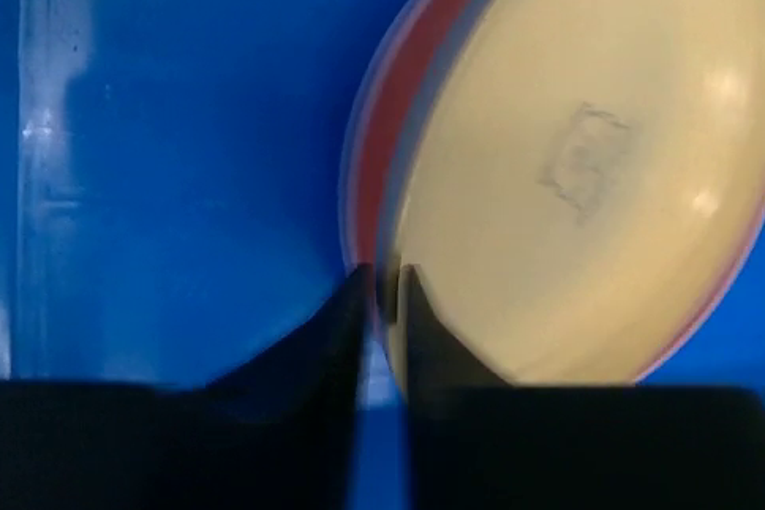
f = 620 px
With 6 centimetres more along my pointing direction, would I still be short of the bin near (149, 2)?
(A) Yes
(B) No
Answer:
(A)
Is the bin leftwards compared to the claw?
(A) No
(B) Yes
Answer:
(B)
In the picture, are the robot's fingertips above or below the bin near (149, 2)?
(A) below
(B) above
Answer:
(A)
